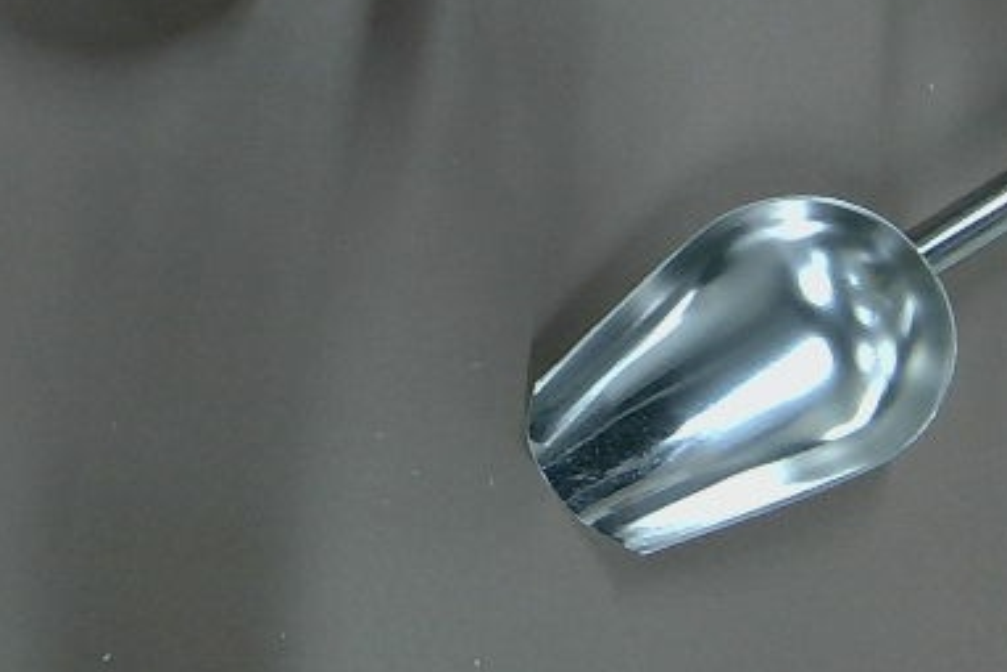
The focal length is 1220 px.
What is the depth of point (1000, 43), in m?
0.467
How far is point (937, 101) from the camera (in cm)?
46.4
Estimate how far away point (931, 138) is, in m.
0.462
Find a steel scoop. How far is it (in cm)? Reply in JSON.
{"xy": [776, 362], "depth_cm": 42.3}
